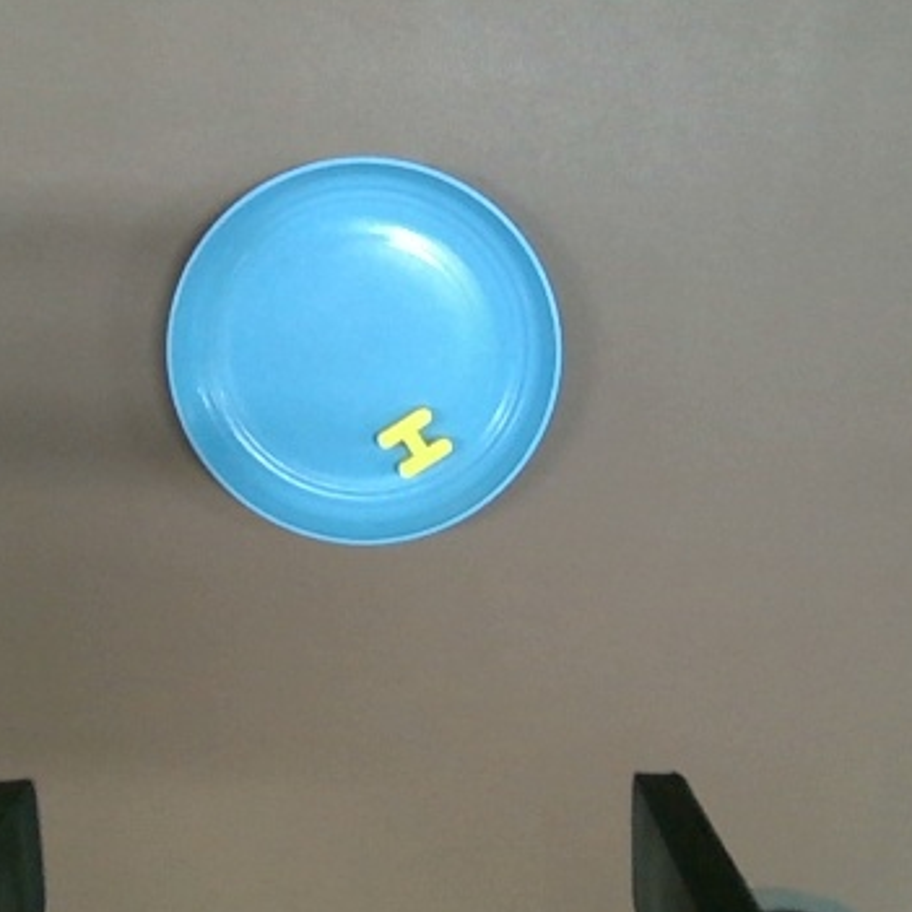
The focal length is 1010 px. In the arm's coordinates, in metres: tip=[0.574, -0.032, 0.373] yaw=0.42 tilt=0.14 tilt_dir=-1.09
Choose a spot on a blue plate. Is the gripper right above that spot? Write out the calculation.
Blue plate: pixel (362, 318)
Where the gripper would land: (370, 358)
Gap right in the picture ≈ -0.004 m
Gap up in the picture ≈ 0.020 m
Picture right, in the arm's axes = (cos(yaw), sin(yaw)) = (cos(0.42), sin(0.42)) = (0.913, 0.408)
Picture up, in the arm's axes = (-sin(yaw), cos(yaw)) = (-0.408, 0.913)
Move = gap right · picture right + gap up · picture up = -0.004 · (0.913, 0.408) + 0.020 · (-0.408, 0.913) = (-0.012, 0.017) m
Goal = tip + move = (0.574, -0.032) + (-0.012, 0.017) = (0.562, -0.015) m
Length of the move = √((-0.012)² + 0.017²) = 0.021 m
Lined up (within 0.02 m)? 0.021 ≥ 0.02, so no
